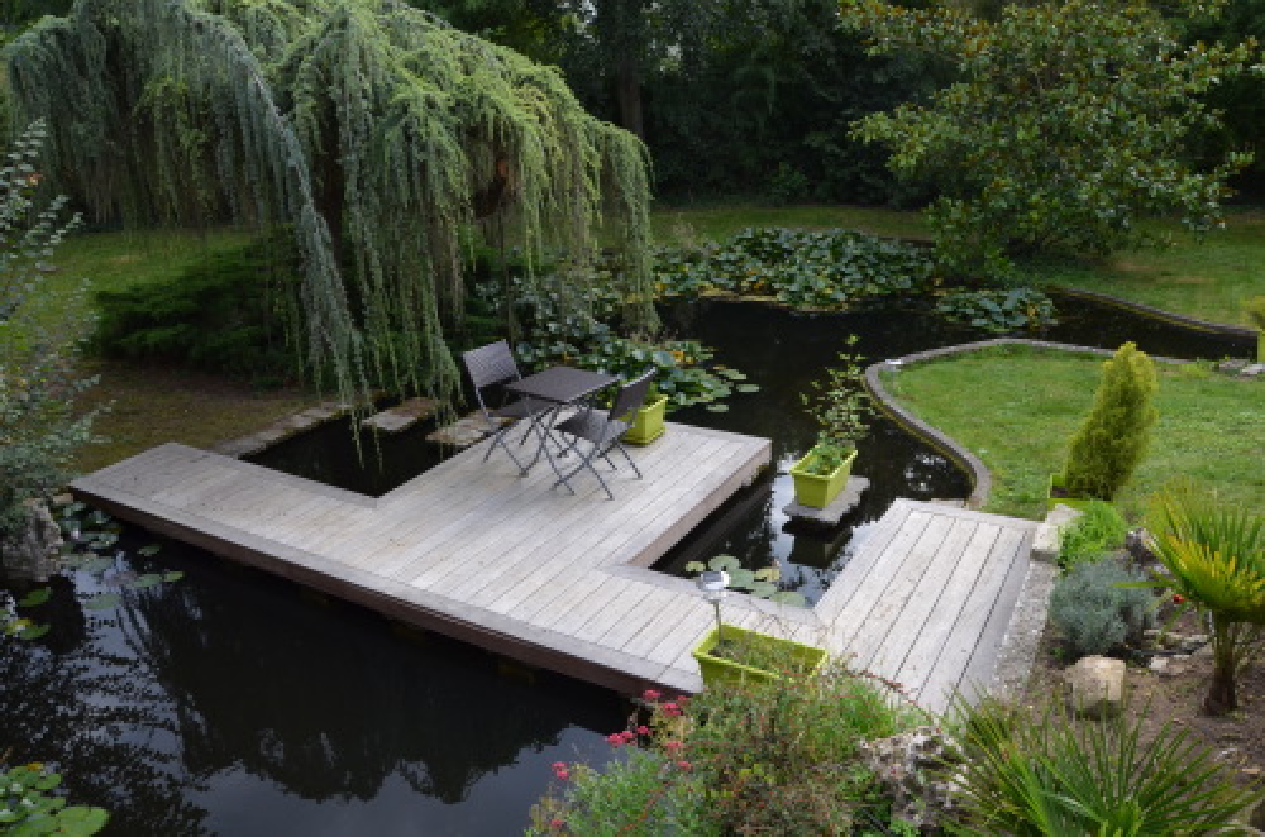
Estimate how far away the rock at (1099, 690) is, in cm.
363.9
